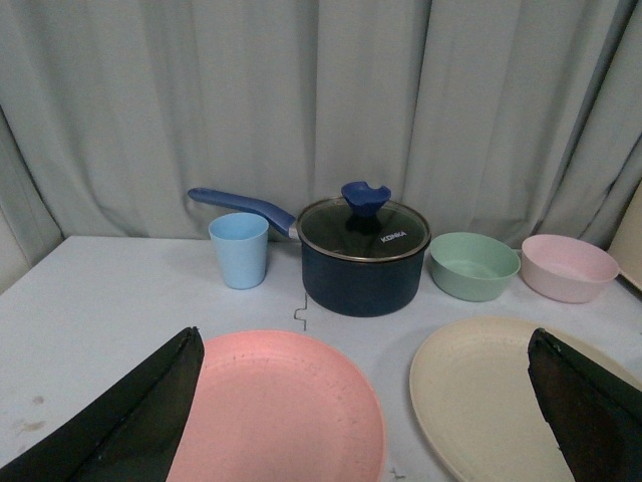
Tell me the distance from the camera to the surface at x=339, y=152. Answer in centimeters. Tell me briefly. It's 54.6 cm away.
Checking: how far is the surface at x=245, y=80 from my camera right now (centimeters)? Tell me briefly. Somewhere near 49.3 cm.
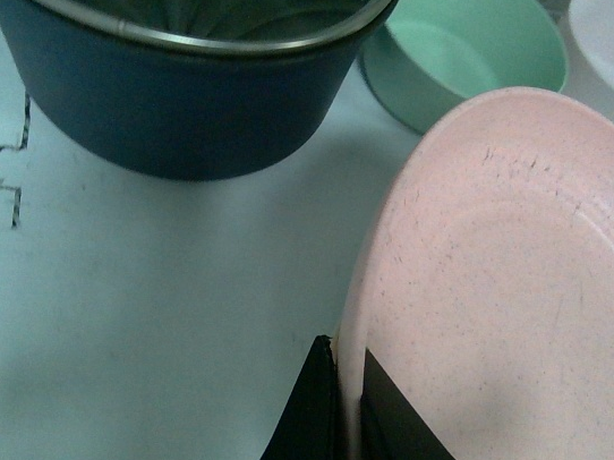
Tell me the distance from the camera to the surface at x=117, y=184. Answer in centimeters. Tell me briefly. It's 20.2 cm away.
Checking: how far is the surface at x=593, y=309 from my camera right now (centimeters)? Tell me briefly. Somewhere near 17.3 cm.
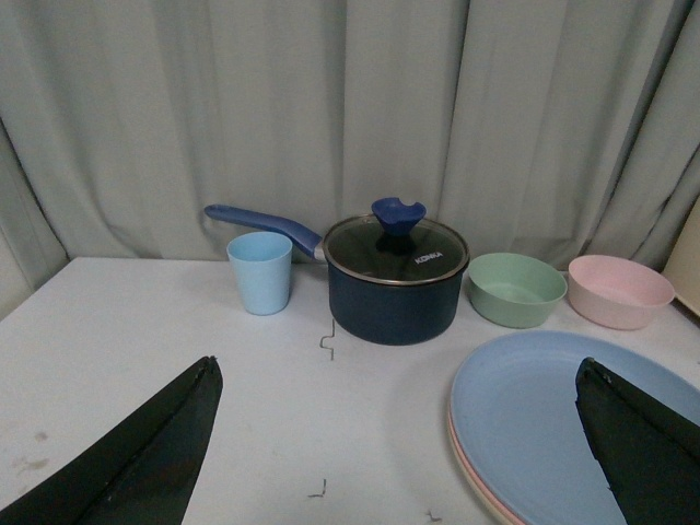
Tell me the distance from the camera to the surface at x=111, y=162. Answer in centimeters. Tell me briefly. It's 55.8 cm away.
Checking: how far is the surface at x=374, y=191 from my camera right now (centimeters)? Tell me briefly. Somewhere near 56.7 cm.
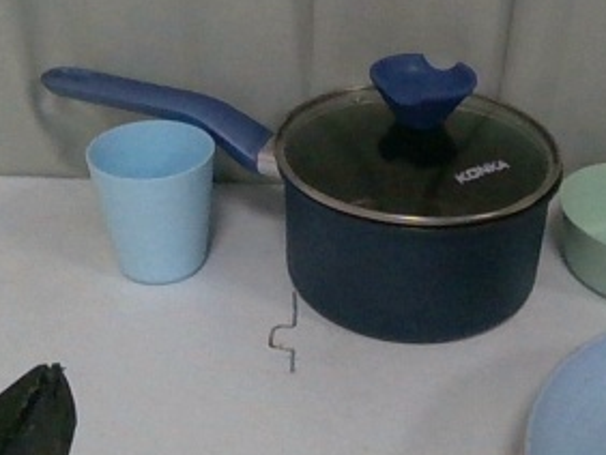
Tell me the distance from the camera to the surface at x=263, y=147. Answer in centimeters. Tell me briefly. It's 54.4 cm away.
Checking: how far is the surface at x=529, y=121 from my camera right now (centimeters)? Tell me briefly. Somewhere near 53.9 cm.
